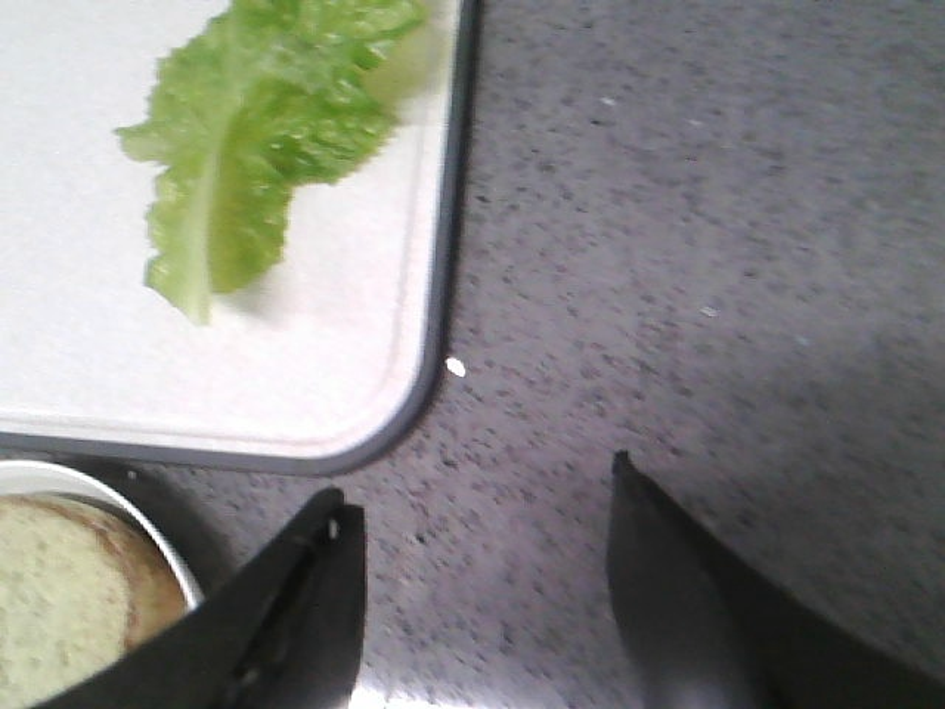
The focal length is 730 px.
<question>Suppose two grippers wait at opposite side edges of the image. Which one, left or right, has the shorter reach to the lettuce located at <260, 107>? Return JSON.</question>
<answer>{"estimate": "left"}</answer>
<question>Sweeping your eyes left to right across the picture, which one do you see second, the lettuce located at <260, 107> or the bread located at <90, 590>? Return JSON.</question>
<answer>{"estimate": "the lettuce"}</answer>
